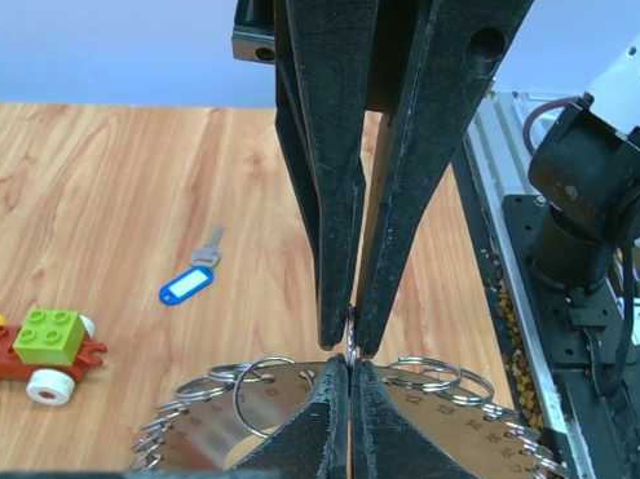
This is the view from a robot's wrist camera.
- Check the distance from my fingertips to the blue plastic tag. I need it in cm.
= 33.8
